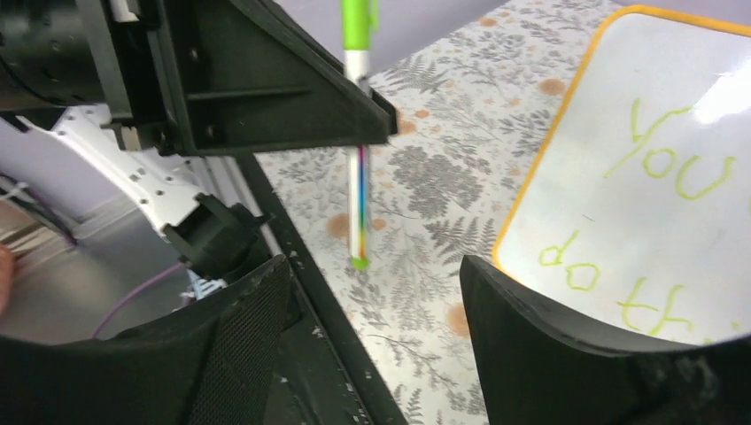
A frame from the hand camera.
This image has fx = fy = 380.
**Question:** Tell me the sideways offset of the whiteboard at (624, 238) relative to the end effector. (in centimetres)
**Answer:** 21.8 centimeters right.

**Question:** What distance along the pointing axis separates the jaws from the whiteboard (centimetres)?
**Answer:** Roughly 12.0 centimeters.

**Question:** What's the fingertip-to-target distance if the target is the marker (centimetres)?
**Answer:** Roughly 9.2 centimeters.

